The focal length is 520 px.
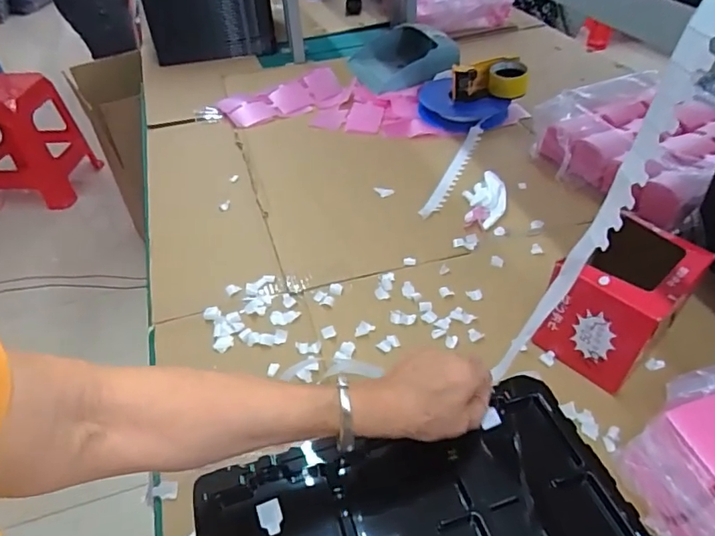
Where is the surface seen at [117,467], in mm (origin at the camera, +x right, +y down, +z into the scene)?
(-158, 131, 345)

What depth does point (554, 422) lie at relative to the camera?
47.9 centimetres

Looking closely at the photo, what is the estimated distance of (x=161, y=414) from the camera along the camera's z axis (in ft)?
1.132

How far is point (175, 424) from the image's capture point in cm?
34.8

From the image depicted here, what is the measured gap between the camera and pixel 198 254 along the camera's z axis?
1252 mm

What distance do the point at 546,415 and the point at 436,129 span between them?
31.58 inches

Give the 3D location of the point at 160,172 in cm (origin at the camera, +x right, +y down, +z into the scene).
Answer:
(-46.4, -22.5, 123.8)

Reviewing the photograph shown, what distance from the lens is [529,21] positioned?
1.784 metres

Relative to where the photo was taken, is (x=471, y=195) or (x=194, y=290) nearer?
(x=471, y=195)

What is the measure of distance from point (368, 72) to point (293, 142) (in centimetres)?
39.3

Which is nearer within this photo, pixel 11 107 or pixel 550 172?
pixel 550 172

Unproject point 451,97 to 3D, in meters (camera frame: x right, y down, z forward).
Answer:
(0.214, -0.386, 1.188)

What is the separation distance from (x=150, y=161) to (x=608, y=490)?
1152 millimetres

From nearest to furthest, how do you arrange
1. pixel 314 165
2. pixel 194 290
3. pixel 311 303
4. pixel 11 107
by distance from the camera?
pixel 311 303 → pixel 314 165 → pixel 194 290 → pixel 11 107

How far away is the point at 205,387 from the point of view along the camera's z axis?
0.362 metres

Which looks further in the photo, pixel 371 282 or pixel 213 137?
pixel 213 137

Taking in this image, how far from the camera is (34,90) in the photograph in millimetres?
2172

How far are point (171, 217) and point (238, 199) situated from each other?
0.584 ft

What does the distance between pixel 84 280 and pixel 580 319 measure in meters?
1.848

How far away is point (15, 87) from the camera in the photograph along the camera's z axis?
2.193 metres

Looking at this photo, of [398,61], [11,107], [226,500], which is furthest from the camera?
[11,107]

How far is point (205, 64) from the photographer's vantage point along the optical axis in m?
1.500

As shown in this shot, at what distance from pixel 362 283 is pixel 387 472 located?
0.341 metres
